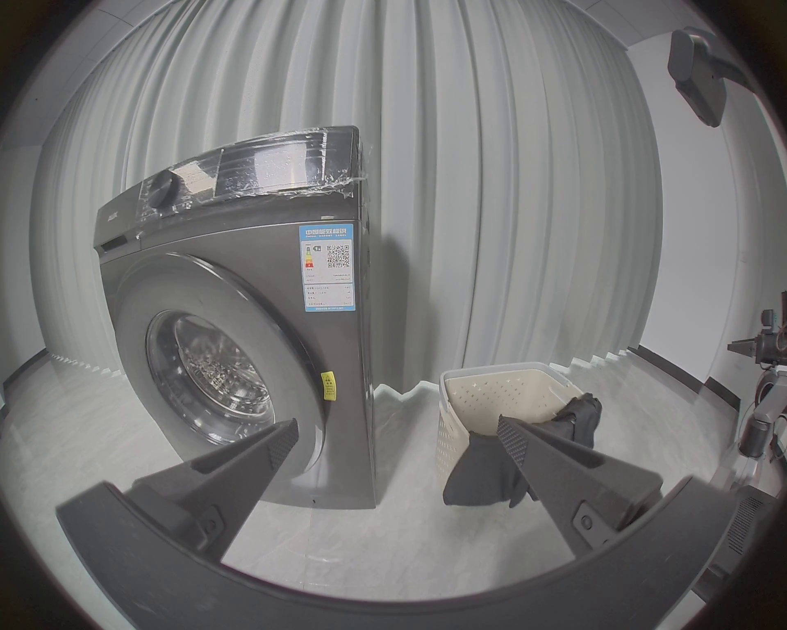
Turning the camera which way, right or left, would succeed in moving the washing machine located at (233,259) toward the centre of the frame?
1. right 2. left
2
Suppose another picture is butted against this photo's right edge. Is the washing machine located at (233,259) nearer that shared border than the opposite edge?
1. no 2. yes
1
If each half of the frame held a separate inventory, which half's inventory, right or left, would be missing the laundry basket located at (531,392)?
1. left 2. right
1
